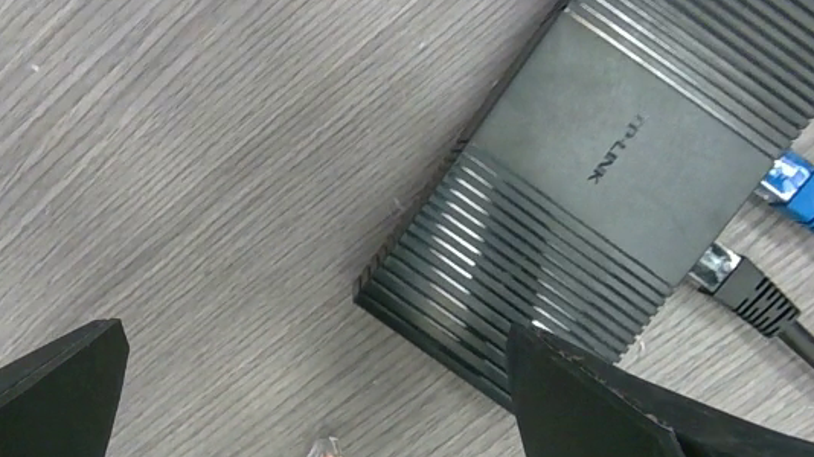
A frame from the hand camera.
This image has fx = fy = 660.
The forward distance from the fingertips along the approach axis to the black TP-Link switch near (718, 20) is 61 millimeters.
The black TP-Link switch is positioned to the gripper's right.
